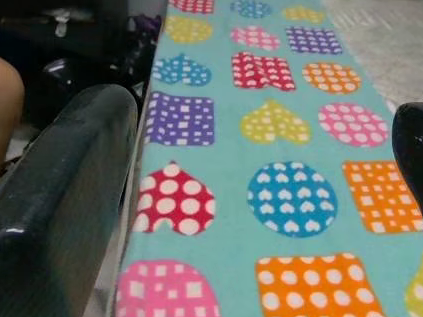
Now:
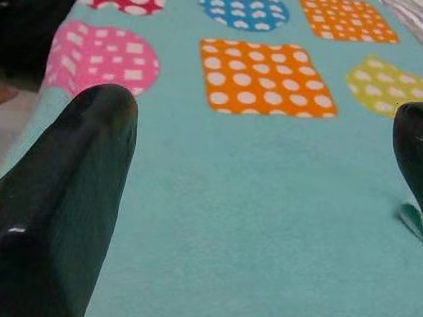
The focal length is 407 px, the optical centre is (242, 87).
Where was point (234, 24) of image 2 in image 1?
[285, 228]
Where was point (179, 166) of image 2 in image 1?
out of view
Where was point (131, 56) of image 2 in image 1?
[192, 304]
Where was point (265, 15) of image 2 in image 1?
[314, 208]
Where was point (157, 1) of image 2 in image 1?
[208, 206]
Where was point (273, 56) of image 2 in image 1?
[328, 274]
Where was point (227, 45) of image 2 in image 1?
[282, 266]
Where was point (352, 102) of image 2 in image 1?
out of view
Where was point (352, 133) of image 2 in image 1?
out of view
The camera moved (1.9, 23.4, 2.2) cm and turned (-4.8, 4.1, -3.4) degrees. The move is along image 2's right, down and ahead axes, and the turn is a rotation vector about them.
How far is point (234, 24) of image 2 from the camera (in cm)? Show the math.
Match in image 1: (285, 228)
Lens distortion: small
With the camera's turn undone = (285, 228) rotated by (4.8, -4.1, 3.4) degrees = (248, 192)
Shift in y = 192 - 24 = 168 px
Pixels from centre = 192 - 87 = 105 px
Depth = (focal length * move down - pixels from centre * move ahead) / shift = (407 * 23.4 - 105 * 2.2) / 168 = (9523.8 - 231) / 168 = 9292.8 / 168 = 55.3 cm
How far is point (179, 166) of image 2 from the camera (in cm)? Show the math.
Match in image 1: out of view, so can't triangulate
Depth: about 33.3 cm
